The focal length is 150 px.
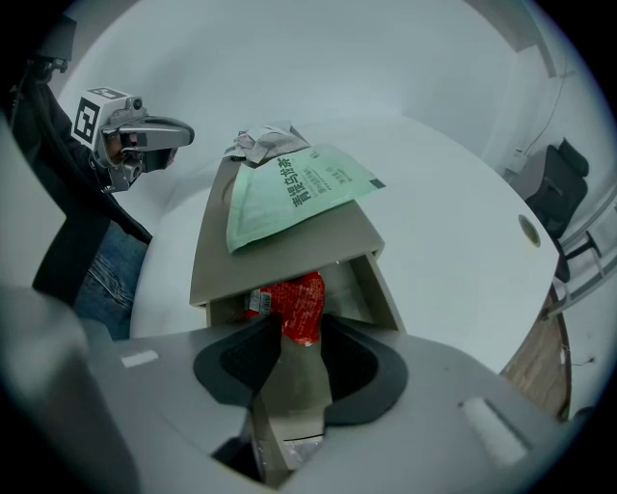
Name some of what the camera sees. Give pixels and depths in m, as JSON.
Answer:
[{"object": "red packet", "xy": [297, 301], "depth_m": 0.110}]

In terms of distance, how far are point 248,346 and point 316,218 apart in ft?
0.264

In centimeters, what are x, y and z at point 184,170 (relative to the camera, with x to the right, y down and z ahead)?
(-39.1, -23.6, 36.7)

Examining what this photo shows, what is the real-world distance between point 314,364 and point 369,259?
0.095 meters

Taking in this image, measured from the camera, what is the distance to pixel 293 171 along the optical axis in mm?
106

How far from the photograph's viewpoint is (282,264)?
0.074 metres

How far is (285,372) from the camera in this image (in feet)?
0.317

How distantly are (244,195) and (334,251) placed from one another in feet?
0.242

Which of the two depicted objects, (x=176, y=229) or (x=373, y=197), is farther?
(x=176, y=229)

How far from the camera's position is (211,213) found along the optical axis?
0.112 metres

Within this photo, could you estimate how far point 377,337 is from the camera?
6.3 cm

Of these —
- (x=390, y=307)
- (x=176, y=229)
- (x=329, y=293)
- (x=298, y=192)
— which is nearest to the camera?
(x=390, y=307)

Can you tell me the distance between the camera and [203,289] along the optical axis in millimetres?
76

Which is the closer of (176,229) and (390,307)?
(390,307)

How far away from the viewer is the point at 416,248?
0.437 feet

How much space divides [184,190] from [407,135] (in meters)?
0.597

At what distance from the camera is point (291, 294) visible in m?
0.112

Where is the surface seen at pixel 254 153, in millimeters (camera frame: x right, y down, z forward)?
(-51, -89, 129)
